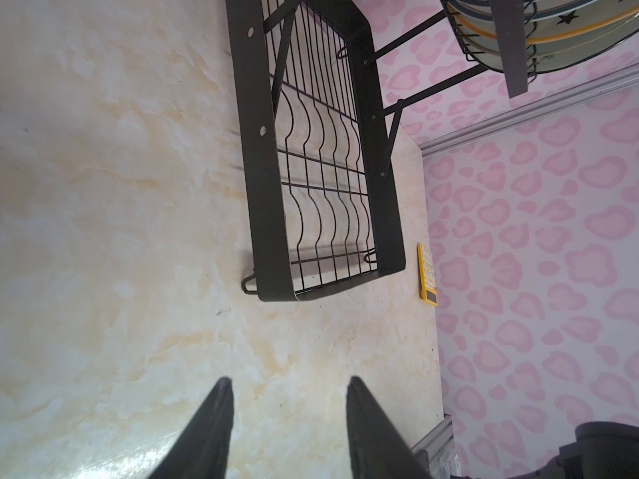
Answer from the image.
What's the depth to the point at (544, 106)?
Its depth is about 74.5cm.
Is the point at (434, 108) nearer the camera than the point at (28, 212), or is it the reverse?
The point at (28, 212) is closest.
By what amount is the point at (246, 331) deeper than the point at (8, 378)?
13.9cm behind.
